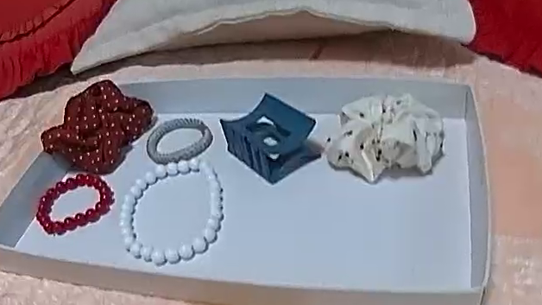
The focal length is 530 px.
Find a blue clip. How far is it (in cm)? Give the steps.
Location: (268, 136)
Opposite edges: (237, 158), (308, 114)
Size in the image = sqrt((308 - 237)^2 + (158 - 114)^2) = 84 px
Physical size ≈ 6.2 cm
Distance from the camera = focal length * physical size / size in the image = 530 * 6.2 / 84 = 39.1 cm
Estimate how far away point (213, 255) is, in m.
0.342
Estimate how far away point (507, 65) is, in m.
0.459
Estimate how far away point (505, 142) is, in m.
0.377
